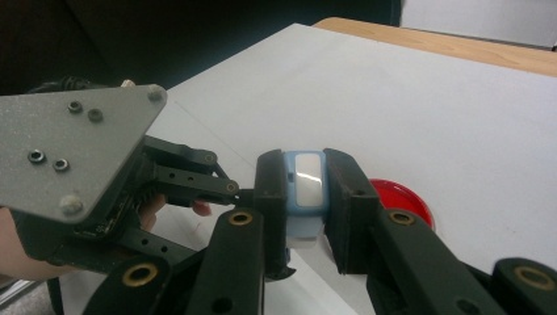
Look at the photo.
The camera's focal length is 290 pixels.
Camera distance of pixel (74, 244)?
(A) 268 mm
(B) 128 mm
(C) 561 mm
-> B
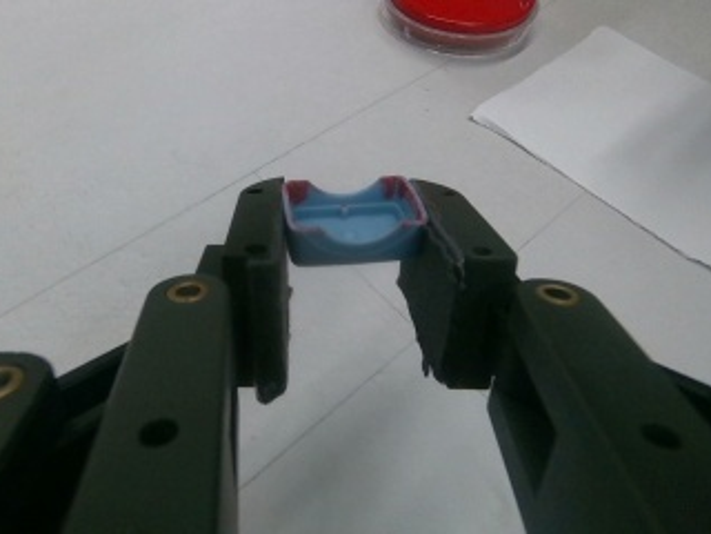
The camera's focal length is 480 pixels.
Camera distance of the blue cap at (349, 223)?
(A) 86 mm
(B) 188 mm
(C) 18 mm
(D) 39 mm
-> A
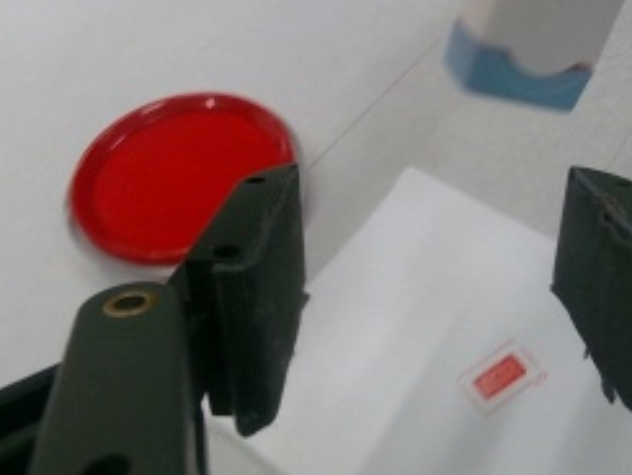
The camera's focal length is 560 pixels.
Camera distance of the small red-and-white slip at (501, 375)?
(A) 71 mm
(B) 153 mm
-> B
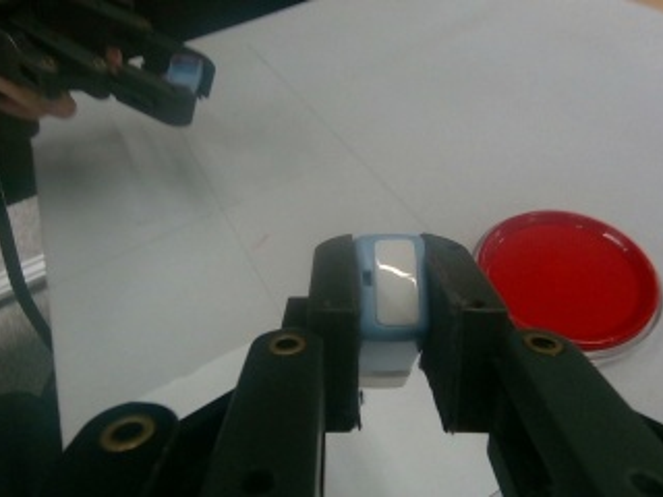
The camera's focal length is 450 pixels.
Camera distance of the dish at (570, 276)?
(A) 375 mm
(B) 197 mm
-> B
